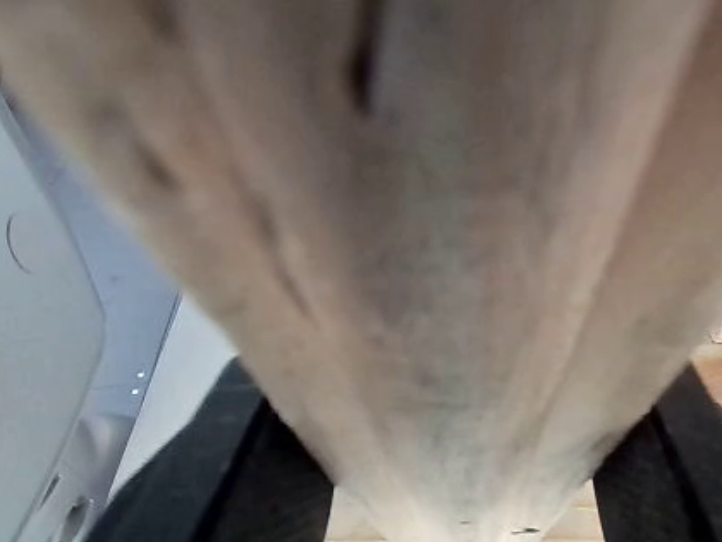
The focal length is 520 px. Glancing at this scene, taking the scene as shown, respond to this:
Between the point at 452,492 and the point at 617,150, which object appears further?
the point at 452,492

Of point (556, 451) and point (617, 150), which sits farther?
point (556, 451)

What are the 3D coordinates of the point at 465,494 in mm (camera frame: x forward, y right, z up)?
(71, 15, -32)

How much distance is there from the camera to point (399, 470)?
6.9cm

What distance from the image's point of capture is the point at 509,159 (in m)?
0.041

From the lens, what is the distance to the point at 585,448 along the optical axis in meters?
0.065

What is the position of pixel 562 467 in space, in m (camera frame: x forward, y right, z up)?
(0.067, 0.028, -0.027)

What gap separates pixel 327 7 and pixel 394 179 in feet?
0.043

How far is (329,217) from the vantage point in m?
0.047

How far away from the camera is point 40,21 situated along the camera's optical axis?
1.62 inches

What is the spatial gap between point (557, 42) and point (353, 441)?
5.2cm

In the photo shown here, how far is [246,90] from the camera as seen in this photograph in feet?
0.134

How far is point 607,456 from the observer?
0.069m

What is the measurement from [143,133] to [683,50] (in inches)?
1.62

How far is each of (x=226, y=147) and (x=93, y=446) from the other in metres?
0.247

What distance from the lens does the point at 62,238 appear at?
243 millimetres

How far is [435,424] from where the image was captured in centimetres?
6.1

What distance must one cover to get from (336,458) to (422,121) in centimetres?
5.1

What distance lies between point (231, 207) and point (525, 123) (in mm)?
26

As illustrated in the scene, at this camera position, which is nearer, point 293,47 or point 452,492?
point 293,47

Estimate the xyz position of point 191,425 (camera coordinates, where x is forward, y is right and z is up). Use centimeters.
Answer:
(7.1, -2.2, -2.0)
